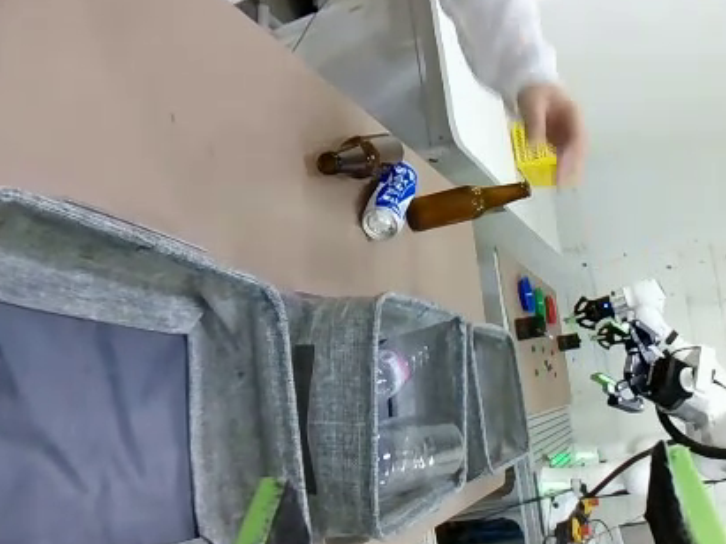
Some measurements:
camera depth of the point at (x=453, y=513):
904 millimetres.
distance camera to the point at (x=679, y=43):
2292 millimetres.
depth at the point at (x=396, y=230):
844 millimetres.
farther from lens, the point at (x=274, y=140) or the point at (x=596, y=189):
The point at (x=596, y=189).
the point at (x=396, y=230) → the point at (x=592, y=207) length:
3040 millimetres.
